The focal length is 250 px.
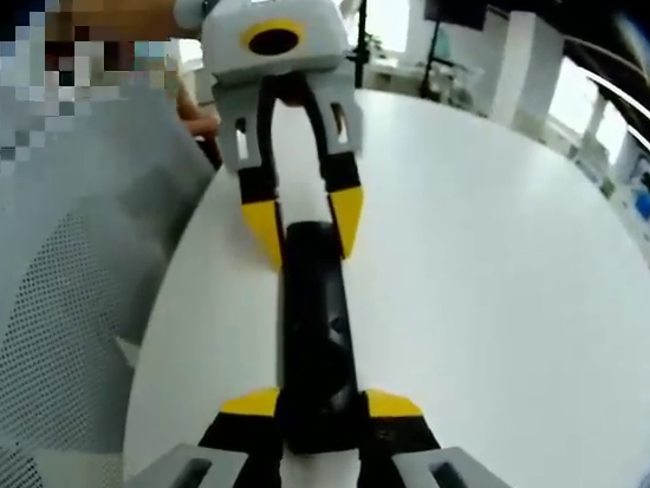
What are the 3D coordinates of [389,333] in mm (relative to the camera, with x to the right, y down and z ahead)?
(40, 55, 143)

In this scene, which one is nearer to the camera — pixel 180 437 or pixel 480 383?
pixel 180 437

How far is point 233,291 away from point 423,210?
18.3 centimetres

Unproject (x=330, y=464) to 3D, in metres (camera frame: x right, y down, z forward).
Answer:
(0.003, 0.112, 0.090)

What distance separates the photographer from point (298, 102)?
172 mm

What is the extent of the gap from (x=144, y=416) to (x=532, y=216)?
1.443 ft

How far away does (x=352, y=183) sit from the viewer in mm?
153

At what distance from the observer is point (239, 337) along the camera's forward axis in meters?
0.14

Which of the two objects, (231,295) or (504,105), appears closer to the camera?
(231,295)

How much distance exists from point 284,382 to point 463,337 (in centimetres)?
11.9

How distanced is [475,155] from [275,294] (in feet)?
1.28

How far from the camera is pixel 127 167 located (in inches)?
6.06

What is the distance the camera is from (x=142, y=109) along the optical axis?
163 millimetres

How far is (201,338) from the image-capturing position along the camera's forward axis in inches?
5.26

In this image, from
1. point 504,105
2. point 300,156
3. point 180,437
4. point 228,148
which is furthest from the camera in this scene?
point 504,105

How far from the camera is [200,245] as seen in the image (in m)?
0.19

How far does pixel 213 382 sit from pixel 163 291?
0.08m

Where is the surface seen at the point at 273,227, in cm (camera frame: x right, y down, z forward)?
(-3.3, -1.1, 15.8)

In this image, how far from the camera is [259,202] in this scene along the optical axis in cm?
15.2

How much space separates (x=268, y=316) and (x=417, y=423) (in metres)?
0.11

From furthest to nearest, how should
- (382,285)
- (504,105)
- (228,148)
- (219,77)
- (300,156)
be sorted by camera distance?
1. (504,105)
2. (300,156)
3. (382,285)
4. (228,148)
5. (219,77)

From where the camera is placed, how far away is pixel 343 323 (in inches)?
5.20

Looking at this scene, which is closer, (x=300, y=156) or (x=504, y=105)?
(x=300, y=156)
